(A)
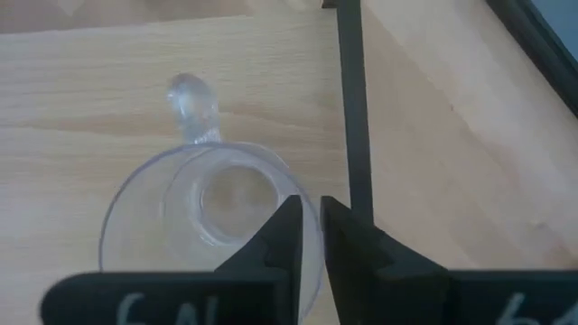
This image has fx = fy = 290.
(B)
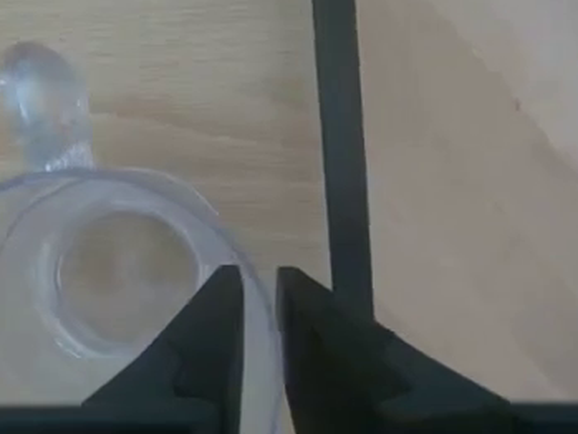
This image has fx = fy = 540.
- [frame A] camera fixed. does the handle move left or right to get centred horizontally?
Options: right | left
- right
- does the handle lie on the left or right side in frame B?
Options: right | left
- left
